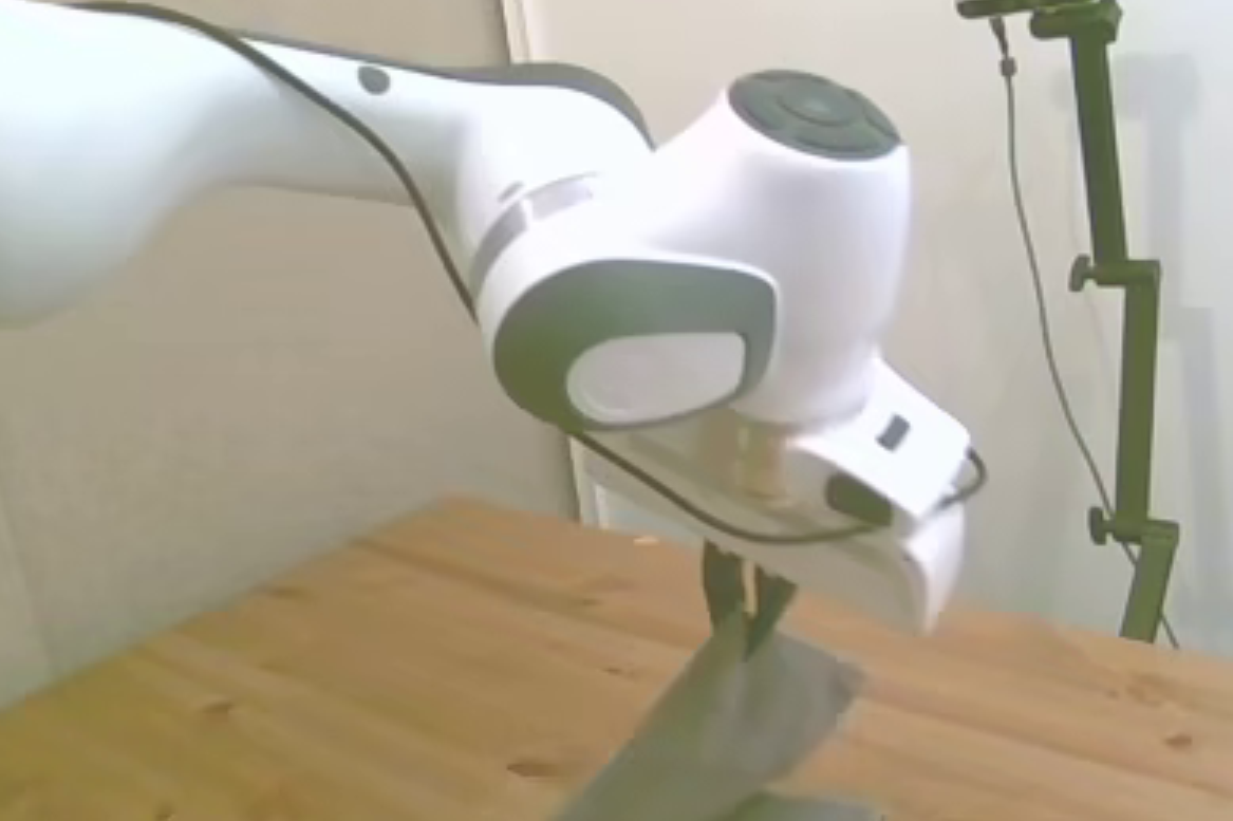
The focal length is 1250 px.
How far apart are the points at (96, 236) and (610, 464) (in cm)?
31.9
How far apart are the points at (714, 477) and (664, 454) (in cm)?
2.9
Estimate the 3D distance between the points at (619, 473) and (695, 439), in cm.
9.0
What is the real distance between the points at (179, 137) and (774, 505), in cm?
32.1
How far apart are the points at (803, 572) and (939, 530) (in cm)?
8.3
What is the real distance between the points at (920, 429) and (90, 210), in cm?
35.1
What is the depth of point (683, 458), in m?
0.62
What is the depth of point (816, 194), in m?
0.46
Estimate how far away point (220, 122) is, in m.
0.46
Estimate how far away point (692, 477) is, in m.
0.62
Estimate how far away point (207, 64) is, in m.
0.45
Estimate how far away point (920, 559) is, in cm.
55.3
